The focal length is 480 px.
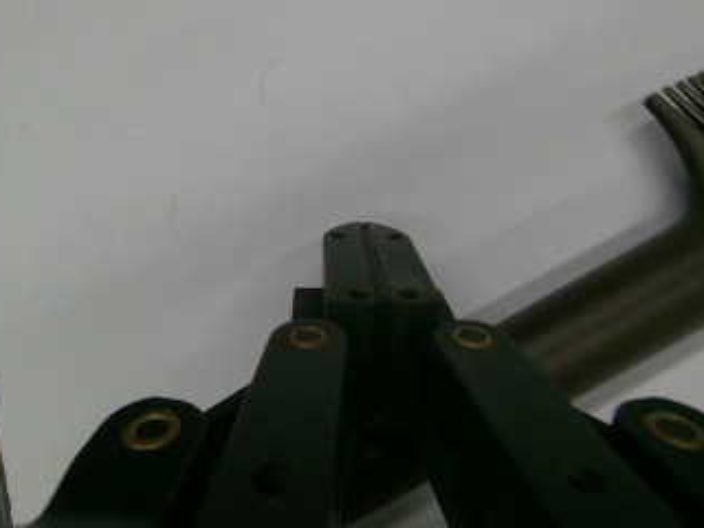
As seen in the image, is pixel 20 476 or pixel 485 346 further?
pixel 20 476

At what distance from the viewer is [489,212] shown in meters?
0.11

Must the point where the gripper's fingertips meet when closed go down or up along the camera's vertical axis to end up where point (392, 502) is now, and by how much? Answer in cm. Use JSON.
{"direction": "down", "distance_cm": 4.0}

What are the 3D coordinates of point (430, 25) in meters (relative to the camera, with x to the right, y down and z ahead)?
(0.021, -0.064, 0.129)

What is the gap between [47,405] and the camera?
0.386ft

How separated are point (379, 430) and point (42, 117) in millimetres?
142

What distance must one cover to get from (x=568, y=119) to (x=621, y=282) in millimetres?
47

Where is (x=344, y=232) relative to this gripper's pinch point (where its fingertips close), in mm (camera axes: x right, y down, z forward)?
(-7, -10, 1)

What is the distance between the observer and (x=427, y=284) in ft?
0.28

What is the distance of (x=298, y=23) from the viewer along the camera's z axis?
0.14 metres

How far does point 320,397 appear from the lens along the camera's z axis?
0.06 meters

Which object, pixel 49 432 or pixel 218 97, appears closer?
pixel 49 432

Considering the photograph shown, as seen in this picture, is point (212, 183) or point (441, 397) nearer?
point (441, 397)

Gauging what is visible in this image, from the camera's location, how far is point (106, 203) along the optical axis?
0.13m

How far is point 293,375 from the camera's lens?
2.55 inches

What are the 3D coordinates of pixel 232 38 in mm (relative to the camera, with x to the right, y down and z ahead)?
(-36, -67, 141)

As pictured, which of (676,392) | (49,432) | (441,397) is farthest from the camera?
(49,432)

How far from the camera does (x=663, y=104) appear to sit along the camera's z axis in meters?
0.11

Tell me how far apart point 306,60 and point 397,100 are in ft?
0.10

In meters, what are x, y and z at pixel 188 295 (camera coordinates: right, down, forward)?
(-0.042, 0.008, 0.121)

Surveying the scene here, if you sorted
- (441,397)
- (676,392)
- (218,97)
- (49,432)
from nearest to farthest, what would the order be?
1. (441,397)
2. (676,392)
3. (49,432)
4. (218,97)

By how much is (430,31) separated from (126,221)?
0.320 feet

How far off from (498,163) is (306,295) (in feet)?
0.19

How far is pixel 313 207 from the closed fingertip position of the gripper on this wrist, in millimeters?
24

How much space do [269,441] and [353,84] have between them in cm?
10.2

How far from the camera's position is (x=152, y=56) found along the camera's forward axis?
145mm

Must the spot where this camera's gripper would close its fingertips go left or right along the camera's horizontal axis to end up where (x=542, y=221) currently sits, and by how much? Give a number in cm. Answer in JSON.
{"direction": "right", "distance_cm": 3.8}
